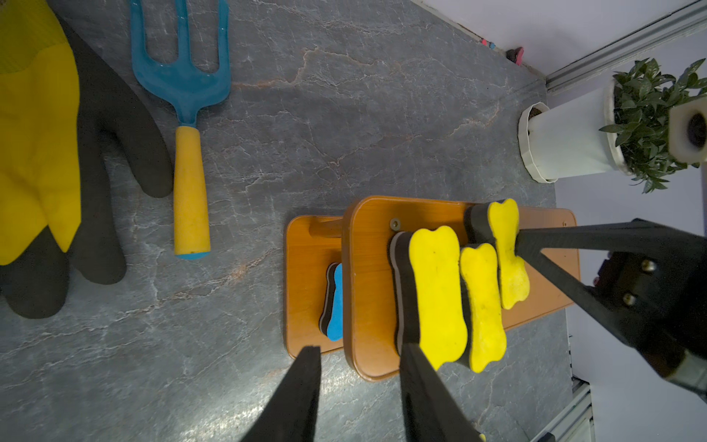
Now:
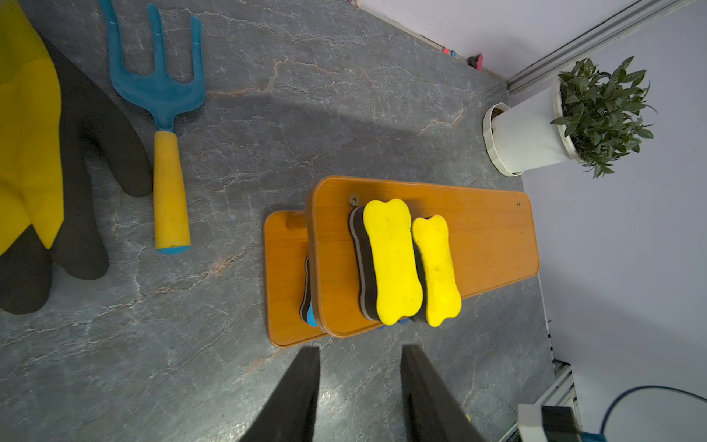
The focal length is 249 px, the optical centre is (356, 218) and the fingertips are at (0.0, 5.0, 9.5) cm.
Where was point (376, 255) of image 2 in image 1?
[421, 293]
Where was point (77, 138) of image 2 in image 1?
[95, 132]
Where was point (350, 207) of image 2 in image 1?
[390, 233]
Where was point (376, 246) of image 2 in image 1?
[421, 283]
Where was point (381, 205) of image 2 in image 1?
[428, 235]
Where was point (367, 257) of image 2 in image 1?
[409, 294]
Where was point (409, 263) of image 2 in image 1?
[455, 301]
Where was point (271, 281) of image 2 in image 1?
[292, 290]
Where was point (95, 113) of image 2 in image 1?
[115, 105]
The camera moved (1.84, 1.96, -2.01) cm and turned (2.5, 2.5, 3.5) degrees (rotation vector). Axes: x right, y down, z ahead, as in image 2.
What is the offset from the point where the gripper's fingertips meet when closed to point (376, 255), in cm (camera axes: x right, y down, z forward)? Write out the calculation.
Match in image 1: (421, 293)
Lens distortion: small
Without the rotation = (421, 293) rotated by (-2.5, -2.5, -3.5) degrees = (415, 300)
Shift in y = 300 − 255 = 45 px
Pixels from centre = 300 − 218 = 82 px
Depth = (focal length × move down − pixels from centre × move ahead) ÷ shift = (249 × 1.96 − 82 × (-2.01)) ÷ 45 = (488.04 − (-164.82)) ÷ 45 = 652.86 ÷ 45 = 14.5 cm
Right of the camera ≈ 1.2 cm
Down from the camera ≈ 2.0 cm
Offset = (right, down, depth) − fingertips = (1.2, 2.0, 14.5) − (0.0, 5.0, 9.5) = (1.2, -3.0, 5.0) cm
If I closed now, would that point be between the fingertips? no
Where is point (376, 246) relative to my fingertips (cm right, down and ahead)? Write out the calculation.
Match in image 1: (421, 283)
Lens distortion: small
Without the rotation = (421, 283) rotated by (-2.5, -2.5, -3.5) degrees = (414, 290)
Shift in y = 290 − 246 = 44 px
Pixels from centre = 290 − 218 = 72 px
Depth = (focal length × move down − pixels from centre × move ahead) ÷ shift = (249 × 1.96 − 72 × (-2.01)) ÷ 44 = (488.04 − (-144.72)) ÷ 44 = 632.76 ÷ 44 = 14.4 cm
Right of the camera = (x − centre x) × depth ÷ focal length = (376 − 356) × 14.4 ÷ 249 = 1.2 cm
Down from the camera = (y − centre y) × depth ÷ focal length = (246 − 218) × 14.4 ÷ 249 = 1.6 cm
Offset = (right, down, depth) − fingertips = (1.2, 1.6, 14.4) − (0.0, 5.0, 9.5) = (1.2, -3.4, 4.9) cm
If I closed now, would that point be between the fingertips? no
